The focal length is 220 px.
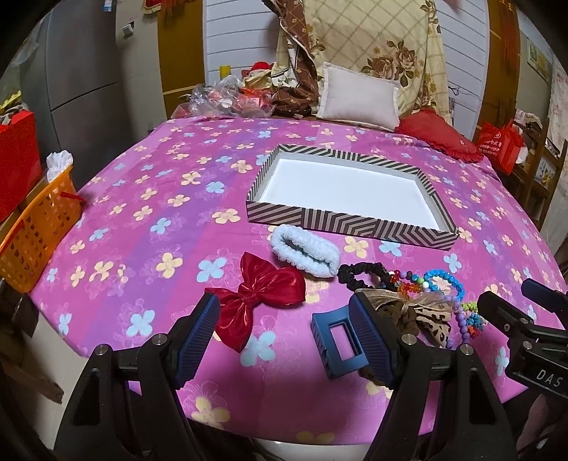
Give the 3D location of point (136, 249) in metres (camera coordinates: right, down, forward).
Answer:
(-0.224, 0.017, 0.275)

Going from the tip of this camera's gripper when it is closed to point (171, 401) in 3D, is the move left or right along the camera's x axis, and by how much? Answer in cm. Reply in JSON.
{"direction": "left", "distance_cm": 3.2}

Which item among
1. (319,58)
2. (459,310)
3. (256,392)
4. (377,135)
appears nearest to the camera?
(256,392)

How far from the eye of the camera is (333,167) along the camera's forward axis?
1.461 ft

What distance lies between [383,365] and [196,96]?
1.015 meters

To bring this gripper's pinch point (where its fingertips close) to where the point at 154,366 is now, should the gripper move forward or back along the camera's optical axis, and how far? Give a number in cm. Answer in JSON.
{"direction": "back", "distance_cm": 7.5}

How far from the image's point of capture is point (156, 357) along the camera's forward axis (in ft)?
0.195

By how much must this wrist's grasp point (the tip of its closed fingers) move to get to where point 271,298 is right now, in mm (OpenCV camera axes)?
(-13, 25, 80)

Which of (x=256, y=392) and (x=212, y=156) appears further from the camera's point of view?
(x=212, y=156)

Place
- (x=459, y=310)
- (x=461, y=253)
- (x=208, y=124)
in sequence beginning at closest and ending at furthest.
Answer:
(x=459, y=310) < (x=461, y=253) < (x=208, y=124)

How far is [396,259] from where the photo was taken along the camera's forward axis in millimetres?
270

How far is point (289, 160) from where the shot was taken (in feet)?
1.516

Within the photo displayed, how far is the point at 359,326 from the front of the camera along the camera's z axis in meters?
0.096

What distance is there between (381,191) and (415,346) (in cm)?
37.6

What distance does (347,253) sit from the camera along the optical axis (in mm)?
279

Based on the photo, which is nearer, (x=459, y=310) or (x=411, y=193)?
(x=459, y=310)

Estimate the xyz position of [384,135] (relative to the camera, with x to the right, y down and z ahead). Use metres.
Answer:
(0.351, -0.362, 0.651)

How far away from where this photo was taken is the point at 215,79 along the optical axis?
39.97 inches

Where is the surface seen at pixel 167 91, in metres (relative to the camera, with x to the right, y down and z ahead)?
(-0.773, -0.973, 1.050)

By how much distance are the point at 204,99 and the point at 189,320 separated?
0.963 metres

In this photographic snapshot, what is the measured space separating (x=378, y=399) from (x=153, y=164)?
2.154 ft

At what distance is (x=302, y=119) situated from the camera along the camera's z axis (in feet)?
2.932

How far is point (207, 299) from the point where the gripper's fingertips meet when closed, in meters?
0.048

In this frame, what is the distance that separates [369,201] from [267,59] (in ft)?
3.649

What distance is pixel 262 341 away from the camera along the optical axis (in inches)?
7.71

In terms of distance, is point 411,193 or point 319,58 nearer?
point 411,193

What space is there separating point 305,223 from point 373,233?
0.096m
